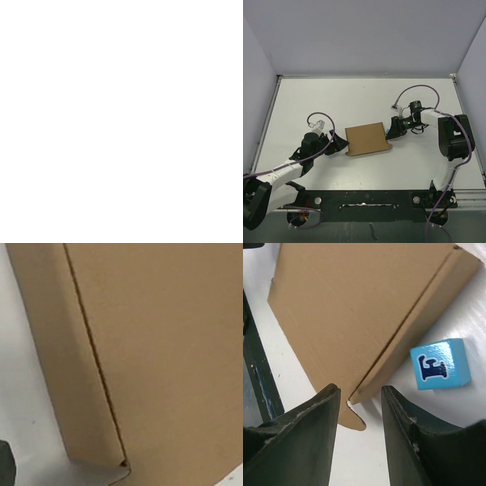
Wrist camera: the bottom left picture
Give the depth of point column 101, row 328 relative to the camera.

0.186 m.

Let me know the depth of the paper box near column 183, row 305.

0.218 m.

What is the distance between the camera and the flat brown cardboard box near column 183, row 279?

0.219 m.

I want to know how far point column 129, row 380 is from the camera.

0.194 m.

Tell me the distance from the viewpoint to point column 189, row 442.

0.215 m.

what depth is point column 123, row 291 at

0.194 m.

